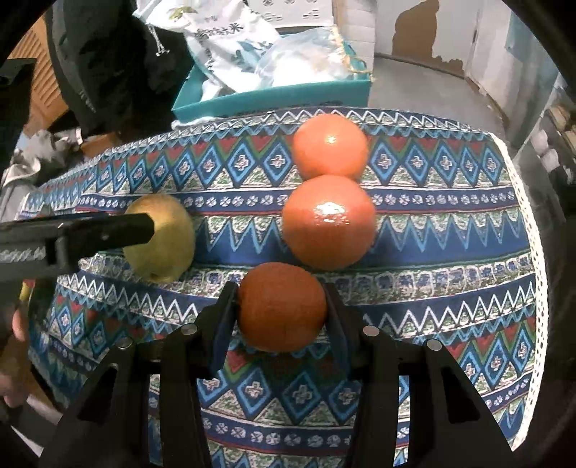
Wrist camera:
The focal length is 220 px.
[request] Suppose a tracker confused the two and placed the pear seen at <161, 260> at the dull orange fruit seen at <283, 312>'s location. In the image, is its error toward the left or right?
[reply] right
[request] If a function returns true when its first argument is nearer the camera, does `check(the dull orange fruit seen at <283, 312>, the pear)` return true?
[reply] yes
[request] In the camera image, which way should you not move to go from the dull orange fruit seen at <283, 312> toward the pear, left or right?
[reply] right
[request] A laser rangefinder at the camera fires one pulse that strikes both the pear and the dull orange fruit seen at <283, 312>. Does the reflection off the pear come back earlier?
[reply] no
